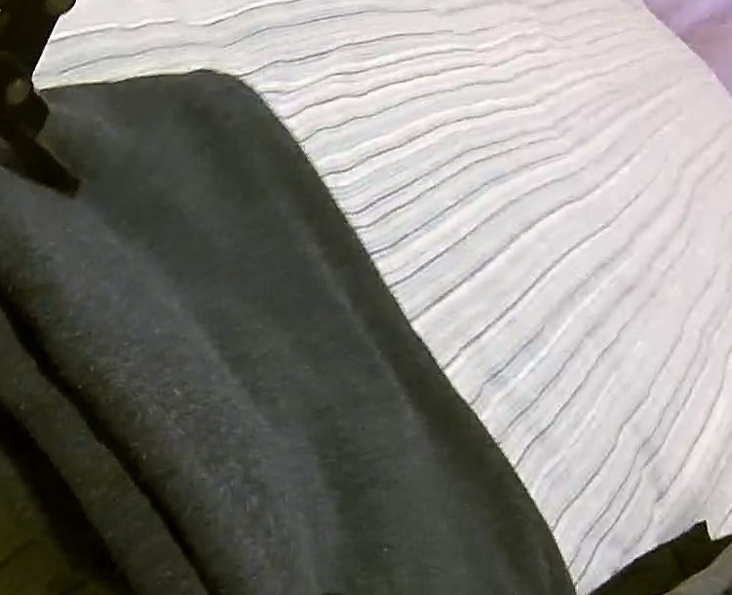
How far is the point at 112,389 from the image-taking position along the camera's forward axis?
5.07 inches

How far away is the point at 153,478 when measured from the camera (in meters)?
0.127

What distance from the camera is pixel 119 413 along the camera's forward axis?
0.425 ft

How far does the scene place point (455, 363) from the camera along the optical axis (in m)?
0.270

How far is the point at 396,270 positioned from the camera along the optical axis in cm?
27.9

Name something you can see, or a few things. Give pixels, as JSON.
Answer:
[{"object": "white ribbed bedcover", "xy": [487, 87]}]

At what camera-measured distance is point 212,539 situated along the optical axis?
125 mm

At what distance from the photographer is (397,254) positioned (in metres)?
0.284

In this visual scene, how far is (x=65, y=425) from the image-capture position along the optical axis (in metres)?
0.127

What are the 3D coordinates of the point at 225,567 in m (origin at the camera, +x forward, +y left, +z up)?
(0.124, 0.025, -0.049)

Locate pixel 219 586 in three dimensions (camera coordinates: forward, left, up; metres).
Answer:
(0.122, 0.026, -0.053)
